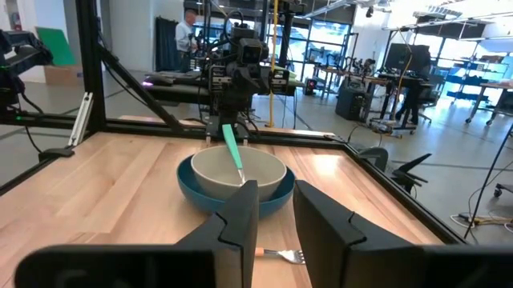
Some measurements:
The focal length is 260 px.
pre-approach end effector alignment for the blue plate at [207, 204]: Left: 8 cm, down: 16 cm.
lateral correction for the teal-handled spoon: Left: 7 cm.
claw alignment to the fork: Right: 4 cm, down: 21 cm.
